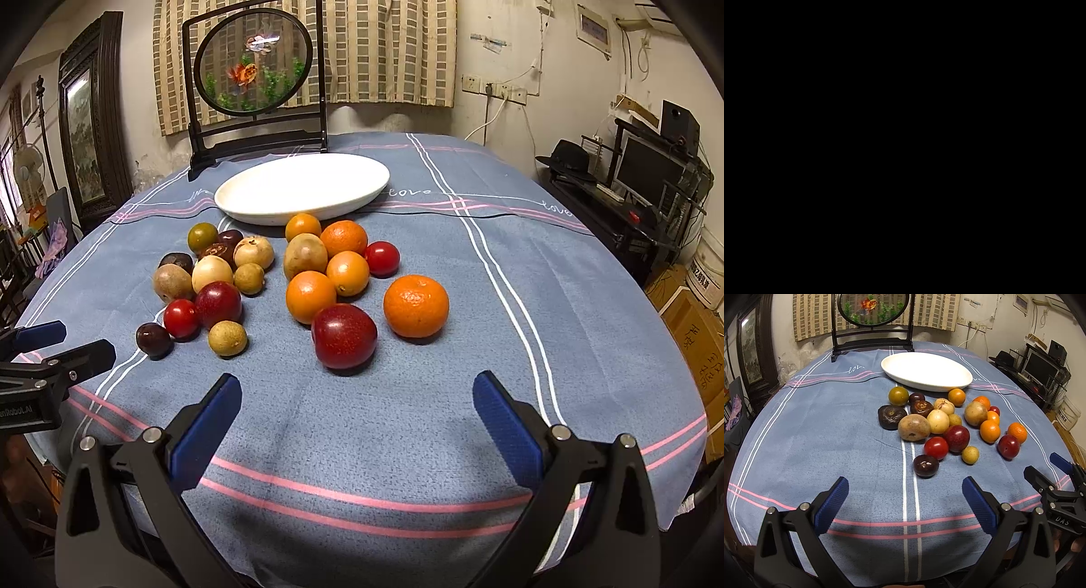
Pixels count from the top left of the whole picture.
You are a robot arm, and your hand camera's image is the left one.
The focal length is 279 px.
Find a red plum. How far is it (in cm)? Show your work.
Location: (344, 336)
Edges: (338, 303), (352, 369)
Apparent size = sqrt((352 - 338)^2 + (369 - 303)^2) = 67 px
Real size ≈ 4.1 cm
Distance from the camera = focal length * real size / apparent size = 279 * 4.1 / 67 = 17.1 cm
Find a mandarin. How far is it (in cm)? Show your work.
Location: (415, 306)
Edges: (382, 306), (450, 306)
Apparent size = 450 - 382 = 68 px
Real size ≈ 4.4 cm
Distance from the camera = focal length * real size / apparent size = 279 * 4.4 / 68 = 18.1 cm
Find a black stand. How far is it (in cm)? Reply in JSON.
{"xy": [256, 68], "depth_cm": 46.0}
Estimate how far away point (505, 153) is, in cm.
111.0
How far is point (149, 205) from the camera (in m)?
0.43
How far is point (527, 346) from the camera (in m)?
0.18
